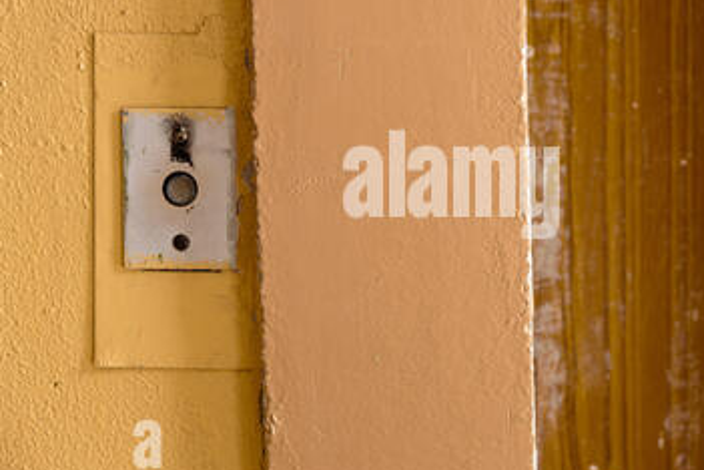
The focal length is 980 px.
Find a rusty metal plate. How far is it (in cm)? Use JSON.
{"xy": [179, 189], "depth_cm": 70.7}
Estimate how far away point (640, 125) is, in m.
0.885
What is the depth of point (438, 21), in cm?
67.6
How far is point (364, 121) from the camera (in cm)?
68.1
